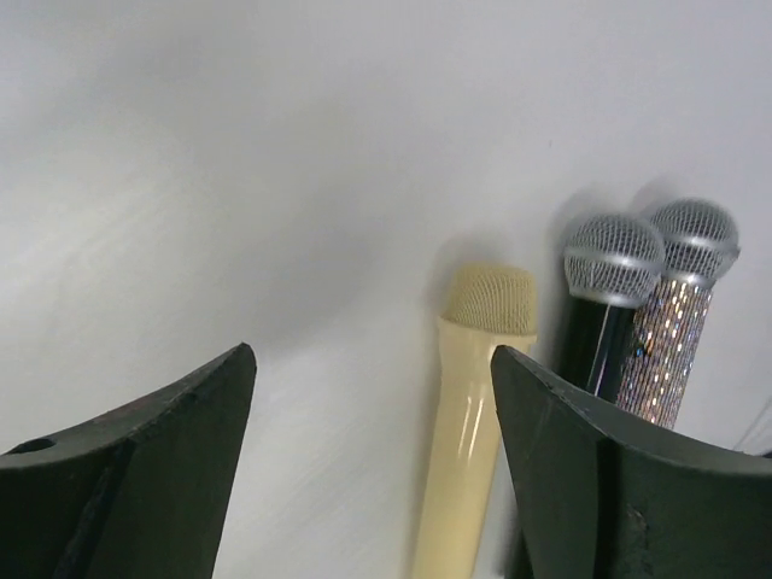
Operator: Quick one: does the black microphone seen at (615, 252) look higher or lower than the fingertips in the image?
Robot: In the image, the black microphone seen at (615, 252) appears higher than the fingertips.
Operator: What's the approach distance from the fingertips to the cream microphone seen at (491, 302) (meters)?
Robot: Looks like 0.064 meters.
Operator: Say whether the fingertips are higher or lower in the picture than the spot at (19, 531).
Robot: In the picture, the fingertips appear higher than the spot at (19, 531).
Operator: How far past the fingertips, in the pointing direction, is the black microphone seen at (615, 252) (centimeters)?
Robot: Something like 8.5 centimeters.
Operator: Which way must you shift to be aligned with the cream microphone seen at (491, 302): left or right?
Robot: right
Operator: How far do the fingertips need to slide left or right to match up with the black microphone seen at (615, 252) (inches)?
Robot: For the black microphone seen at (615, 252): 4.6 inches to the right.
